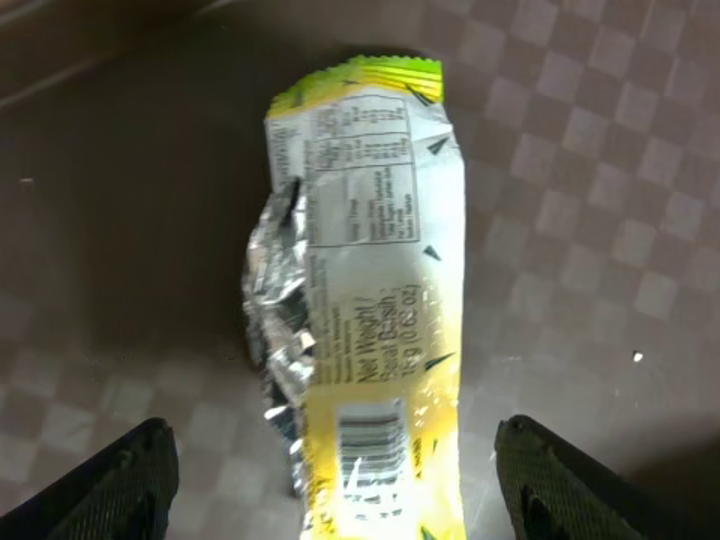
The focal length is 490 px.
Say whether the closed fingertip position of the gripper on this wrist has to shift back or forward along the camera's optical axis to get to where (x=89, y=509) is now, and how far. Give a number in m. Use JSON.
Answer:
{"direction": "back", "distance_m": 0.030}

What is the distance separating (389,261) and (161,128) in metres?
0.080

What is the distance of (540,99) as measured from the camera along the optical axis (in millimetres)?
144

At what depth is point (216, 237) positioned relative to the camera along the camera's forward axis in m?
0.134

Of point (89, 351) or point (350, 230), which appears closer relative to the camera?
point (350, 230)

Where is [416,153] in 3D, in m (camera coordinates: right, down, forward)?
(0.011, -0.023, 0.097)

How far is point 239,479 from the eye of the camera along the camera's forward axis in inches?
5.37

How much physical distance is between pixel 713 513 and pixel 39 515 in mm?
182

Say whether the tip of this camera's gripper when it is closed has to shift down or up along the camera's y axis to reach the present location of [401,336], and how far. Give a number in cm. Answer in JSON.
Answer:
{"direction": "up", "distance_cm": 2.1}

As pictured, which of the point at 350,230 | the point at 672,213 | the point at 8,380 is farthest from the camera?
the point at 672,213

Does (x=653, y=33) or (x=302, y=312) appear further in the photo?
(x=653, y=33)

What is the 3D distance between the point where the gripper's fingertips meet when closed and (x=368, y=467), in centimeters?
0.9

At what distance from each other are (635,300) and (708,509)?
0.226 ft

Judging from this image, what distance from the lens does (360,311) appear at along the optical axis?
0.312ft

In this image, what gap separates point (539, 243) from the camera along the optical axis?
14.5cm

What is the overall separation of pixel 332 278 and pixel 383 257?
1.1 centimetres

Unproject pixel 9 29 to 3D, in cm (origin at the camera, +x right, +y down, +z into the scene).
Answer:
(-9.5, -6.5, 12.5)

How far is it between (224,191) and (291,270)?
0.048 m

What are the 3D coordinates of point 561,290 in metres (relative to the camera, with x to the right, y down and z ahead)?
(0.059, 0.006, 0.146)

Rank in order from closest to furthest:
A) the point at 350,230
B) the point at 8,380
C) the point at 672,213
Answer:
the point at 350,230, the point at 8,380, the point at 672,213

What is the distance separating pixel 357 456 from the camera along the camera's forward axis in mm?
96

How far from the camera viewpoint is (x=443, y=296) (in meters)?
0.097

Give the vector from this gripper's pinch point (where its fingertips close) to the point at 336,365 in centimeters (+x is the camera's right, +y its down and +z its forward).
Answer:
(0.2, -1.5, 0.0)

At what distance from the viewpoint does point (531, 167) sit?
0.473ft

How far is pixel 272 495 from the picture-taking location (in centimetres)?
13.8

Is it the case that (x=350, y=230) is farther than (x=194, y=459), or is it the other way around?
(x=194, y=459)

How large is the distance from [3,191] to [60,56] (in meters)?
0.040
